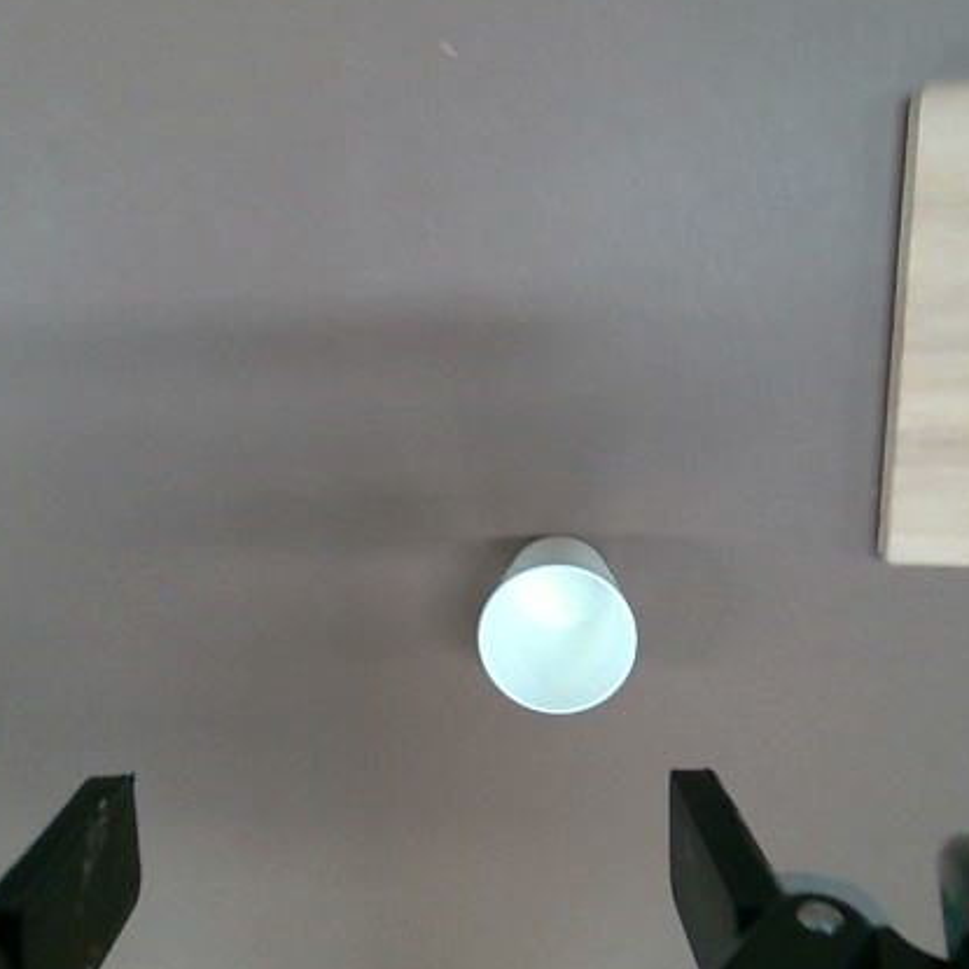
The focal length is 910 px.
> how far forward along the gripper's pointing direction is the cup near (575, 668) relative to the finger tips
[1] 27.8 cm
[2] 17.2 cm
1
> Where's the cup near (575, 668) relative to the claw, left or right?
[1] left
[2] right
2
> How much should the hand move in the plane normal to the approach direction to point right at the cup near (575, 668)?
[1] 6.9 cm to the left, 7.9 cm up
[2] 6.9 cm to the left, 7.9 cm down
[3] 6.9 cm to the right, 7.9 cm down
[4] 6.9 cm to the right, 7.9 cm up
3
